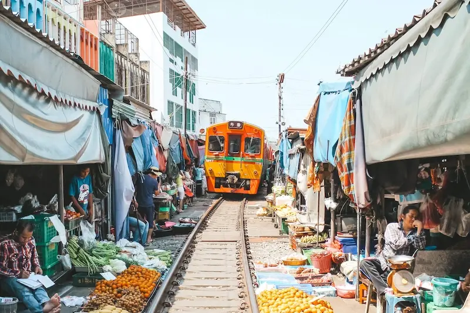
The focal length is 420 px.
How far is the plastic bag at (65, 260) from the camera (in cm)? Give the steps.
Opposite edges: (62, 250), (71, 268)
Actual size: about 33.7 cm
Apparent size = sqrt((71 - 62)^2 + (268 - 250)^2) = 20 px
Depth = focal length * actual size / apparent size = 420 * 33.7 / 20 = 707.7 cm
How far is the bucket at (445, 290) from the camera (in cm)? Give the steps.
Opposite edges: (445, 277), (445, 307)
Actual size: about 31.7 cm
Apparent size = 307 - 277 = 30 px
Depth = focal length * actual size / apparent size = 420 * 31.7 / 30 = 443.8 cm
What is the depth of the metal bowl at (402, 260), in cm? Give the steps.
Opposite edges: (387, 258), (413, 260)
Actual size: about 29.7 cm
Apparent size = sqrt((413 - 387)^2 + (260 - 258)^2) = 26 px
Depth = focal length * actual size / apparent size = 420 * 29.7 / 26 = 479.8 cm
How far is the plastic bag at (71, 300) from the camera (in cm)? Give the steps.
Opposite edges: (60, 300), (86, 300)
Actual size: about 35.7 cm
Apparent size = 86 - 60 = 26 px
Depth = focal length * actual size / apparent size = 420 * 35.7 / 26 = 576.7 cm
